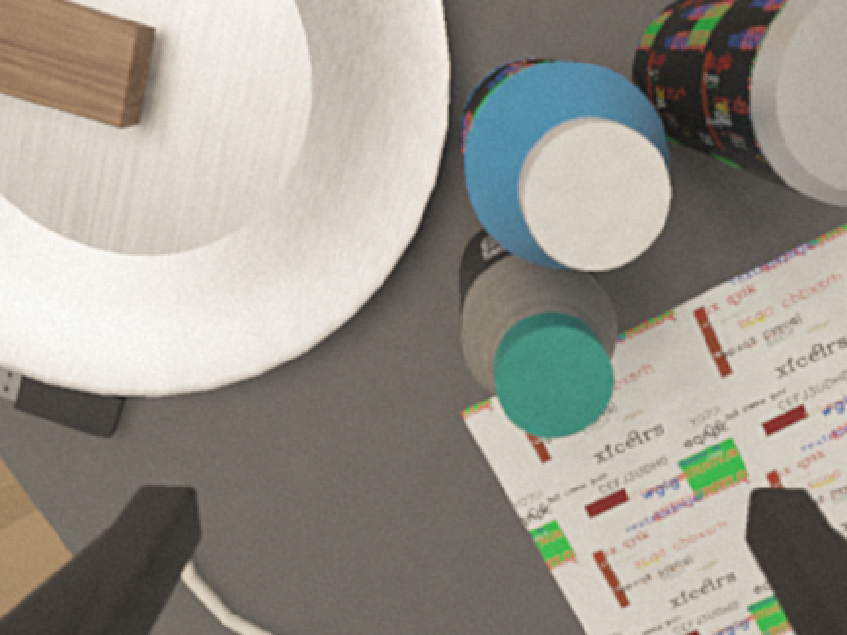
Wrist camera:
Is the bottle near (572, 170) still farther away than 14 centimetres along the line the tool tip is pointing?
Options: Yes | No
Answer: No
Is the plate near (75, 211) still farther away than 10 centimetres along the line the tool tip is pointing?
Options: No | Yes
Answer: Yes
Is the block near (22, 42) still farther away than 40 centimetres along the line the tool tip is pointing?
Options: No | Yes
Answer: No
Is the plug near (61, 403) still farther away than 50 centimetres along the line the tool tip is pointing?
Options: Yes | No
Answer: No
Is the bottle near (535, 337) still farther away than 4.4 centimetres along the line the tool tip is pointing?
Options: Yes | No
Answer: Yes
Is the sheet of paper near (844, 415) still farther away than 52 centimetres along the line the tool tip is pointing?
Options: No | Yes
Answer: No
